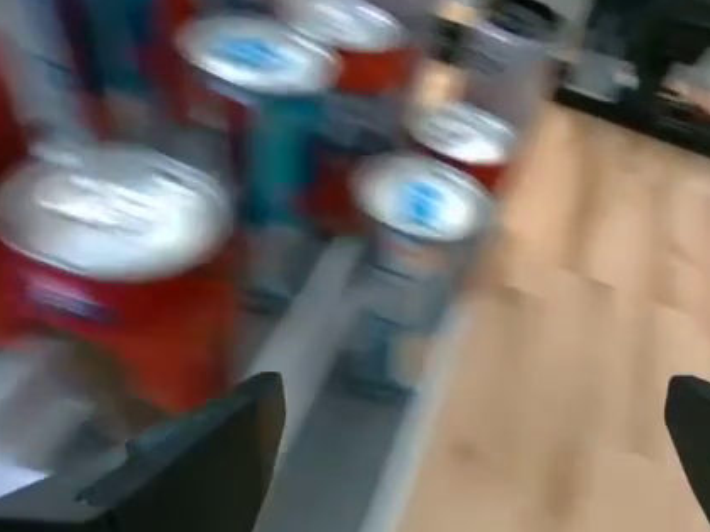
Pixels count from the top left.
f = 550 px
The gripper tips — how far from the blue-tabbed can at [262, 66]?
=> approx. 162 mm
Relative to the TCP, is the red cola can at [112, 218] off to the right?
=> no
How far forward of the tool tip is the red cola can at [112, 218], along the tool axis?
=> approx. 59 mm
Do the fingers need to come up or go down in the wrist cam's view to aim at the red cola can at [112, 218]?
=> up
